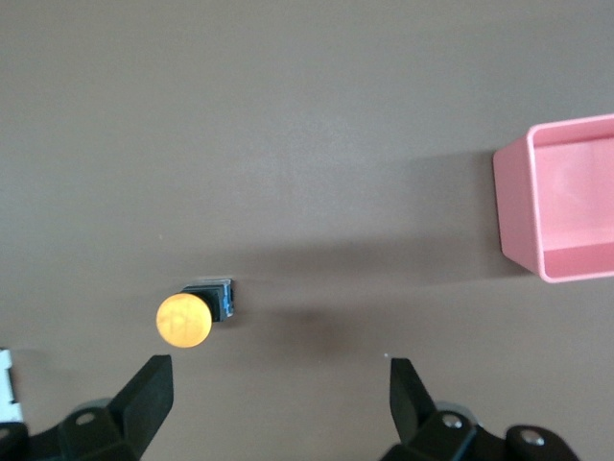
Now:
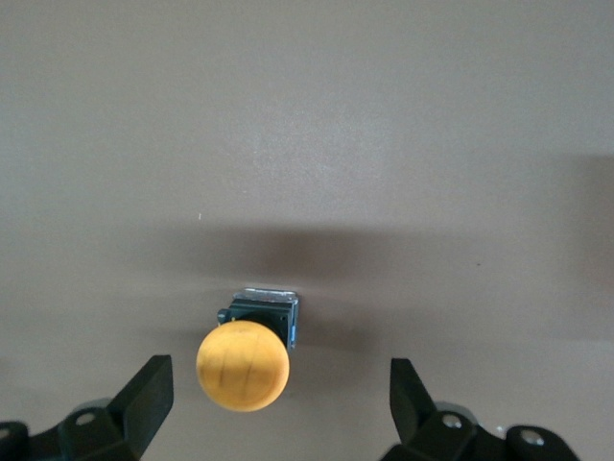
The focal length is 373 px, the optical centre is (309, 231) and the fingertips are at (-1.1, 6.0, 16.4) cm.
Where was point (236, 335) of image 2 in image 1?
[176, 301]
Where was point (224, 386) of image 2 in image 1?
[173, 332]
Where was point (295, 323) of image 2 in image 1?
[226, 297]
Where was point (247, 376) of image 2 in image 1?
[185, 324]
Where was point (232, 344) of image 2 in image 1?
[175, 306]
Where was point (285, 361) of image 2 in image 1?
[207, 314]
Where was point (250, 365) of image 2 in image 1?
[187, 318]
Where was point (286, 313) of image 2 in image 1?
[217, 290]
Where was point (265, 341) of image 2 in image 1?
[194, 303]
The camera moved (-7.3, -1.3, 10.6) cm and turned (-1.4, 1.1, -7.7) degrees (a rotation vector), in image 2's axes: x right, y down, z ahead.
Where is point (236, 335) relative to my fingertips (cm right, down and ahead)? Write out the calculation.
In image 1: (176, 301)
Lens distortion: small
With the camera's turn undone = (176, 301) rotated by (1.4, -1.1, 7.7) degrees = (161, 273)
Parallax in x = 161 - 236 = -75 px
Pixels from centre = 161 - 309 = -148 px
Depth = (focal length * move right - pixels from centre * move ahead) / parallax = (373 * (-7.3) - (-148) * 10.6) / (-75) = (-2722.9 - (-1568.8)) / (-75) = -1154.1 / (-75) = 15.4 cm
Right of the camera = (x - centre x) * depth / focal length = (236 - 309) * 15.4 / 373 = -3.0 cm
Down from the camera = (y - centre y) * depth / focal length = (335 - 231) * 15.4 / 373 = 4.3 cm
Offset = (right, down, depth) - fingertips = (-3.0, 4.3, 15.4) - (-1.1, 6.0, 16.4) = (-1.9, -1.7, -1.0) cm
Between the fingers? no
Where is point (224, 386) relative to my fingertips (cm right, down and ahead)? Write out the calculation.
In image 1: (173, 332)
Lens distortion: small
With the camera's turn undone = (173, 332) rotated by (1.4, -1.1, 7.7) degrees = (154, 303)
Parallax in y = 303 - 386 = -83 px
Pixels from centre = 303 - 231 = 72 px
Depth = (focal length * move down - pixels from centre * move ahead) / parallax = (373 * (-1.3) - 72 * 10.6) / (-83) = (-484.9 - 763.2) / (-83) = -1248.1 / (-83) = 15.0 cm
Right of the camera = (x - centre x) * depth / focal length = (224 - 309) * 15.0 / 373 = -3.4 cm
Down from the camera = (y - centre y) * depth / focal length = (386 - 231) * 15.0 / 373 = 6.2 cm
Offset = (right, down, depth) - fingertips = (-3.4, 6.2, 15.0) - (-1.1, 6.0, 16.4) = (-2.3, 0.2, -1.4) cm
Between the fingers? maybe
